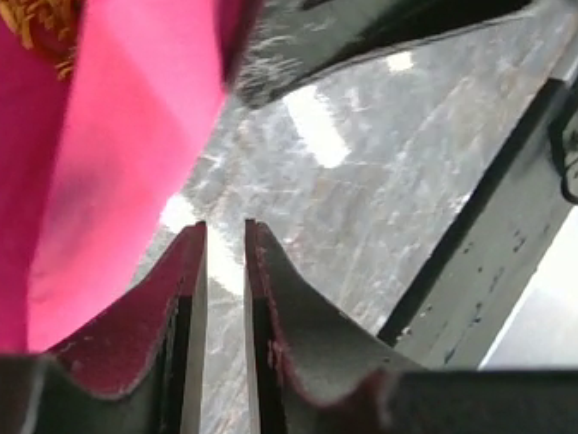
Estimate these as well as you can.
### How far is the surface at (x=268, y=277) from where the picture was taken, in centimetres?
around 11.2 centimetres

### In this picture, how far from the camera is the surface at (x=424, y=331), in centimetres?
around 35.8 centimetres

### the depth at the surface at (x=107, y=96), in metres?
around 0.148 metres

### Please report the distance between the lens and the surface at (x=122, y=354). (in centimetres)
around 7.9 centimetres

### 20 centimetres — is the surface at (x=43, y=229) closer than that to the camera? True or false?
true

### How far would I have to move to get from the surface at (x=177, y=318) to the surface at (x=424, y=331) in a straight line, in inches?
around 11.0 inches

